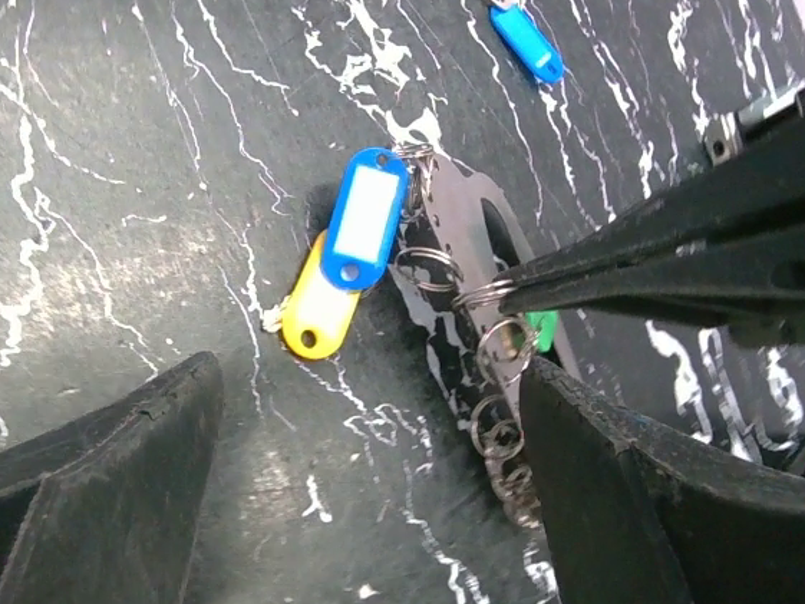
### Before I go further, how long is the blue tag near [375, 182]?
48mm.

### Depth to the yellow key near [320, 304], please.
201mm.

### Along the viewing direction, how far away is the blue tag near [375, 182]?
201mm.

